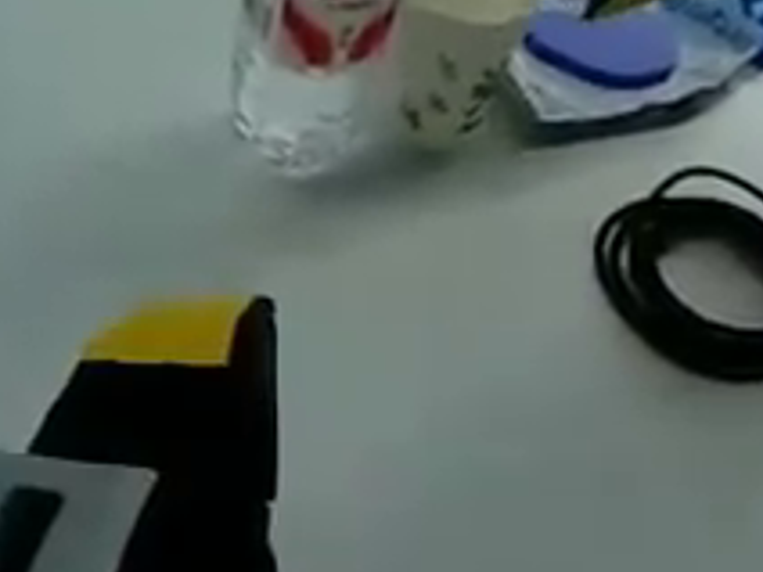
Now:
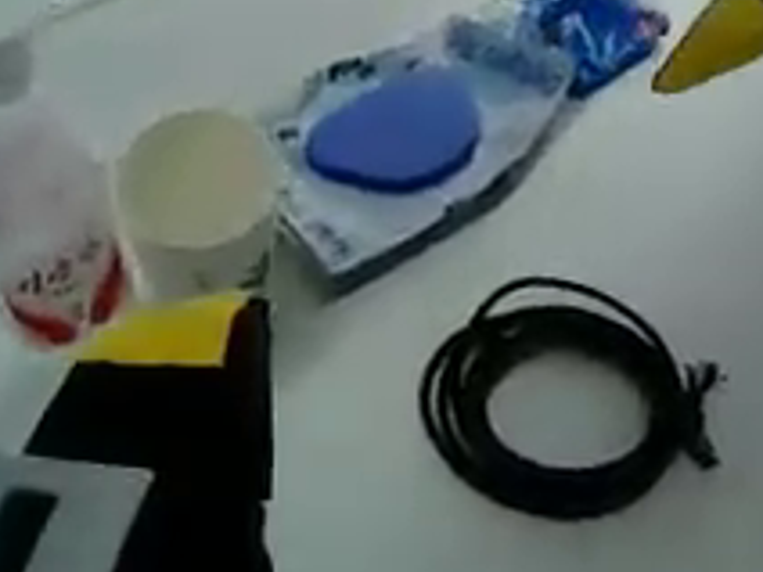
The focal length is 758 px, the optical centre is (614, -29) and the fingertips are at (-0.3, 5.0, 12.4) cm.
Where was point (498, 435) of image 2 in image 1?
[666, 284]
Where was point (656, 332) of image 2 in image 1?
out of view
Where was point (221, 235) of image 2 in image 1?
[485, 18]
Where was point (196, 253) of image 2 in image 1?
[458, 25]
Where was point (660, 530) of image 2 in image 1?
out of view
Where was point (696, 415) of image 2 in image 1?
out of view
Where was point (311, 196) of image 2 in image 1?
[526, 66]
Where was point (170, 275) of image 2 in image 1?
[419, 48]
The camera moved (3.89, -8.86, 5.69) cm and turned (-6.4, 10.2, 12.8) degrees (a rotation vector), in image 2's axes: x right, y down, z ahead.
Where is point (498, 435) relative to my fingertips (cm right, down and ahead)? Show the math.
Same point in image 1: (666, 284)
Lens distortion: too large to triangulate
Estimated depth ~ 26.4 cm
Right of the camera ~ -4.7 cm
Down from the camera ~ 18.9 cm
Offset = (right, down, depth) - fingertips = (-4.7, 18.9, 26.4) - (-0.3, 5.0, 12.4) = (-4.4, 13.9, 14.0) cm
Between the fingers? no
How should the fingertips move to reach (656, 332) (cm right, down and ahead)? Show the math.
Same point in image 1: out of view, so can't triangulate
Estimated depth ~ 31.6 cm
Right of the camera ~ 1.9 cm
Down from the camera ~ 16.4 cm
Offset = (right, down, depth) - fingertips = (1.9, 16.4, 31.6) - (-0.3, 5.0, 12.4) = (2.2, 11.4, 19.2) cm
Between the fingers? no
